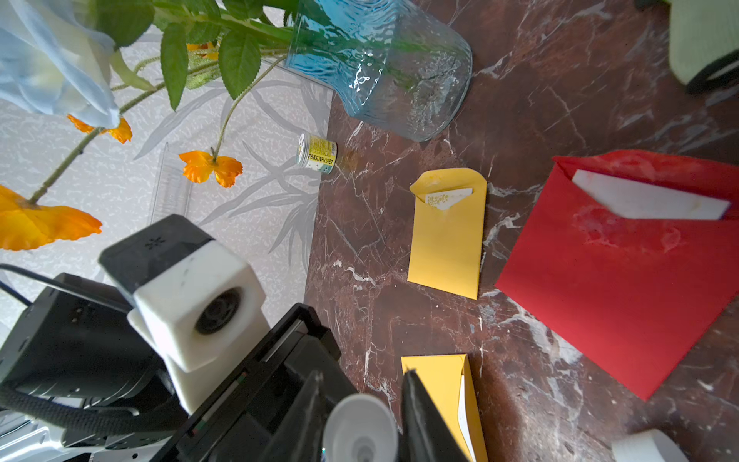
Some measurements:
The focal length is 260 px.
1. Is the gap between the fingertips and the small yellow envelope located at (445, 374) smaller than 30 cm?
yes
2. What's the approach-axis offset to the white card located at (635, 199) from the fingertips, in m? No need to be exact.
approx. 0.09 m
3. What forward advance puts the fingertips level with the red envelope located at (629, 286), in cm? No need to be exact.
approx. 7 cm
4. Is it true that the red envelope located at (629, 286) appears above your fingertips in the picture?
yes
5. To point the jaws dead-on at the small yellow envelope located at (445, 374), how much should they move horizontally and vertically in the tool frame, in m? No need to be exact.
0.09 m to the right, 0.16 m down
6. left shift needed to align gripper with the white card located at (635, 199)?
no
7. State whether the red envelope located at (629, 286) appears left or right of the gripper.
right
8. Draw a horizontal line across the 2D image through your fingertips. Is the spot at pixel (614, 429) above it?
no
